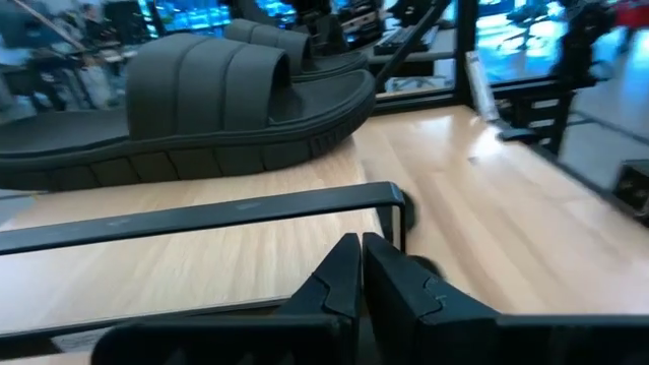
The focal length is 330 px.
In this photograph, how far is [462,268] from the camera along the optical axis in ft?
0.93

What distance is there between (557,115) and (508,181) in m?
0.47

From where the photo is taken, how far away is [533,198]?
34.7 cm

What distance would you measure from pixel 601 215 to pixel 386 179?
0.22 metres

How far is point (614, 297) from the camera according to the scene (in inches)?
9.45

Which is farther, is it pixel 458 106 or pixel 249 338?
pixel 458 106

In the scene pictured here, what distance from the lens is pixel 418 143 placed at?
49.7 cm

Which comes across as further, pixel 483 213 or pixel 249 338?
pixel 483 213

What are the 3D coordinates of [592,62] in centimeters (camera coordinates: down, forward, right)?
(-24.9, 67.6, 55.8)

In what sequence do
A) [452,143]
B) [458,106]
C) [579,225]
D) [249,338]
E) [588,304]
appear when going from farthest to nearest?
[458,106], [452,143], [579,225], [588,304], [249,338]

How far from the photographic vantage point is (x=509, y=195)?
14.12 inches

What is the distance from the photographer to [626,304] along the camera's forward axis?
0.23 metres

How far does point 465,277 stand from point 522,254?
5.8 cm

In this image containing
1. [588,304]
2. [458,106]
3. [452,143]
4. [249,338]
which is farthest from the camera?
[458,106]

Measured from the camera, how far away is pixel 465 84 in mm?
661

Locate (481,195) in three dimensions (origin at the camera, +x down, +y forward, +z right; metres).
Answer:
(0.015, 0.366, 0.176)

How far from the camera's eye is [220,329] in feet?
0.11

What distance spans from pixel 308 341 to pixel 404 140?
500 mm

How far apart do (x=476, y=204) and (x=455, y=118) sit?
24.9cm

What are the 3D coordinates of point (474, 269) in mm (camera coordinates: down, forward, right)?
(75, 280, 130)

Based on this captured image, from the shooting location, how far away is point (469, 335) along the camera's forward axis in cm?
4.2

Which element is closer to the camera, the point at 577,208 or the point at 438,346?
the point at 438,346

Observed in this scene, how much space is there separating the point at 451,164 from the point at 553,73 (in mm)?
460
